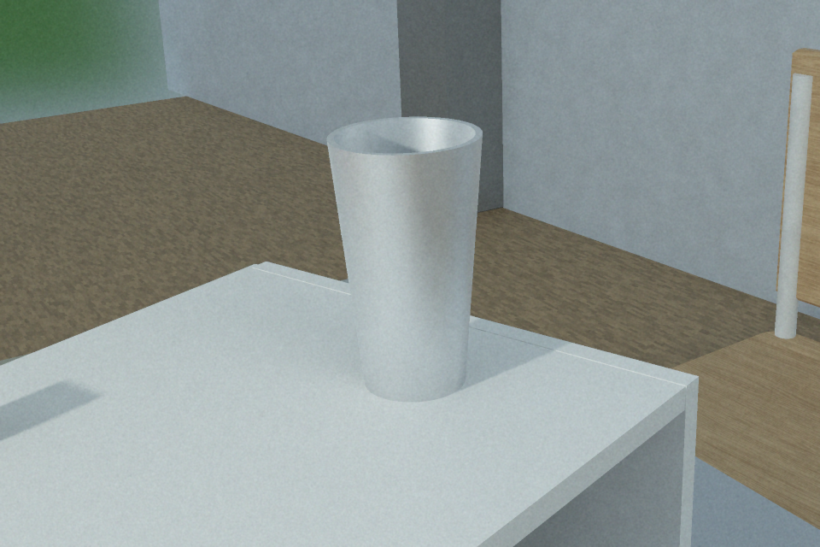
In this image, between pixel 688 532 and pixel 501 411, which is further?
pixel 688 532

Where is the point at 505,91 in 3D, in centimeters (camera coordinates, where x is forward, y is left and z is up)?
(365.0, -28.5, 54.3)

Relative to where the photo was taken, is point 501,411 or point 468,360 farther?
point 468,360

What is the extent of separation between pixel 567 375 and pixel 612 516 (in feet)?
0.272

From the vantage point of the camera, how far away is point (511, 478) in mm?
473

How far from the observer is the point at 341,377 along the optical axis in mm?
564

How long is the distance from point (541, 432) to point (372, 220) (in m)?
0.113

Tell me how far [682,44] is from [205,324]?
2.595m

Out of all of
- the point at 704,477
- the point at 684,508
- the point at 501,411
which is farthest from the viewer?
the point at 704,477

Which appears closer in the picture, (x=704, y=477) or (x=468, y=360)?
(x=468, y=360)

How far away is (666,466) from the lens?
1.840ft

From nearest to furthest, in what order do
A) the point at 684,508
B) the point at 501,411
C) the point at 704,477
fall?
the point at 501,411 → the point at 684,508 → the point at 704,477

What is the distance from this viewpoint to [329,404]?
0.538 m

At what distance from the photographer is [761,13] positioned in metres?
2.812

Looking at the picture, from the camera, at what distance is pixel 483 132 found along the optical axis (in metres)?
3.671

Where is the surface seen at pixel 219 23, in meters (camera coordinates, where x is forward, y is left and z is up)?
(5.107, 0.799, 1.045)

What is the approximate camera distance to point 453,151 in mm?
494

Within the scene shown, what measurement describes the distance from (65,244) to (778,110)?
2056 mm

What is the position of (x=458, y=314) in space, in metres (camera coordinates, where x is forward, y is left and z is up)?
(0.529, -0.021, -0.018)

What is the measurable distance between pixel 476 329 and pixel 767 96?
2.422 metres

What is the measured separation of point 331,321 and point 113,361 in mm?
111

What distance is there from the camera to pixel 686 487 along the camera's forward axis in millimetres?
563

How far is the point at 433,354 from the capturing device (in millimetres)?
529
